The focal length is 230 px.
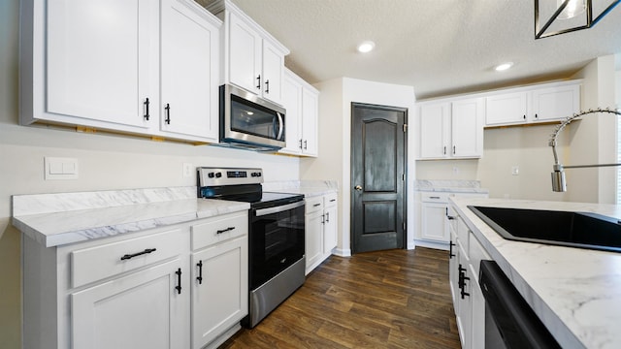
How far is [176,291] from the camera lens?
3.81 feet

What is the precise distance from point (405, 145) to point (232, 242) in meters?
2.76

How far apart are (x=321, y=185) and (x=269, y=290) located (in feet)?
5.52

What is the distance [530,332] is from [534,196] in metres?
3.96

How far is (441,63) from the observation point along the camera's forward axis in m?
2.72

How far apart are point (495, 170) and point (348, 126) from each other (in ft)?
7.74

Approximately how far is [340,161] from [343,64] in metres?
1.20

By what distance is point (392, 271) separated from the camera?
2543 mm

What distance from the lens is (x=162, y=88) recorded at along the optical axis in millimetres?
1396

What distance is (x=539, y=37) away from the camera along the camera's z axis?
3.39 ft

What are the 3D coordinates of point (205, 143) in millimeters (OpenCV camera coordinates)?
(-849, -246, 1840)

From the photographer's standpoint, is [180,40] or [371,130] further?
[371,130]

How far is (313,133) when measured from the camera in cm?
310

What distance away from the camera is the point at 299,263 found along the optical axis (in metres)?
2.10

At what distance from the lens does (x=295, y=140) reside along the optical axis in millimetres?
2699

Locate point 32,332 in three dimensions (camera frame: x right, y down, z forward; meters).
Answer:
(-1.25, 0.71, 1.03)

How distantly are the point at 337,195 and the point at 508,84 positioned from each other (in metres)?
2.96

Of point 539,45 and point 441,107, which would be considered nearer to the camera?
point 539,45

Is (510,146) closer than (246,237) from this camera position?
No

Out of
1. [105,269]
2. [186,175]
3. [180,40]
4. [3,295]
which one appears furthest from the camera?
[186,175]

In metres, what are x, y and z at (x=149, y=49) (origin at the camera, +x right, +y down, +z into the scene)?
(-0.93, -0.73, 1.33)

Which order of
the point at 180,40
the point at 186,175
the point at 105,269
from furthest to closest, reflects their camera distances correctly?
the point at 186,175 > the point at 180,40 > the point at 105,269

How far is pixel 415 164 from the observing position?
3830 mm
